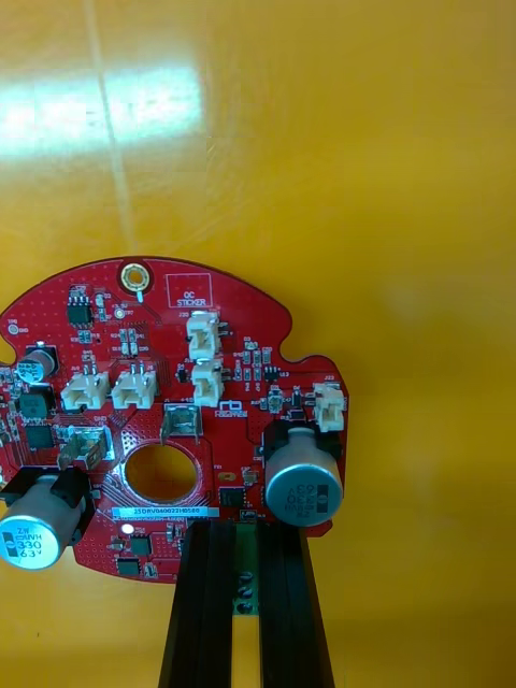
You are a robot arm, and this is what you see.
Looking through the camera, the round red circuit board at (x=161, y=376) is about 97 mm away.
Looking through the camera, the point at (x=219, y=323) is about 94 mm away.
Looking through the camera, the point at (x=240, y=521) is about 108 mm away.
Looking through the camera, the point at (x=435, y=430) is about 120 mm away.
Looking through the camera, the point at (x=432, y=117) is about 97 mm away.
Looking through the camera, the point at (x=497, y=171) is about 101 mm away.
